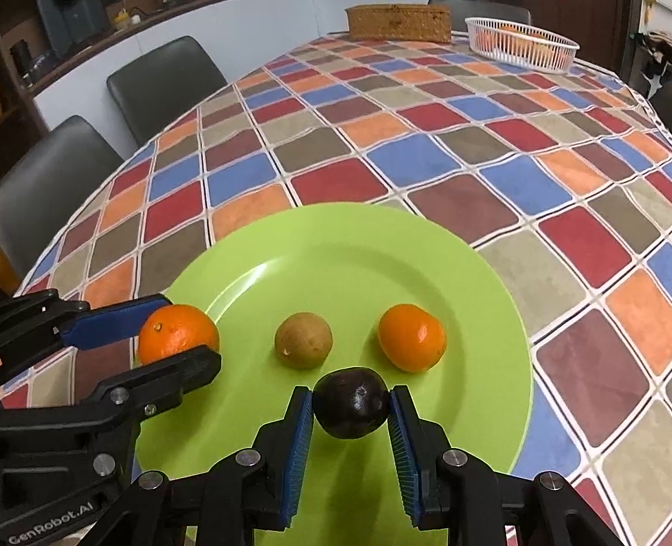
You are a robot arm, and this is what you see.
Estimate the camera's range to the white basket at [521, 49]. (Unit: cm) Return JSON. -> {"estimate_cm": 49.4}
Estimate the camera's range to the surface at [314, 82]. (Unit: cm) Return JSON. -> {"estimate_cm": 48.3}
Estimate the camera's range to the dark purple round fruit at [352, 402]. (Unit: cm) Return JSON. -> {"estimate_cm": 10.7}
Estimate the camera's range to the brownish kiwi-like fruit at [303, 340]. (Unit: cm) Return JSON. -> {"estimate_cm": 15.5}
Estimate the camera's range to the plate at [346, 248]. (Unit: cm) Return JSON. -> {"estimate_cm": 21.0}
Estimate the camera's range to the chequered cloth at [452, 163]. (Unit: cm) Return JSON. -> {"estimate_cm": 27.7}
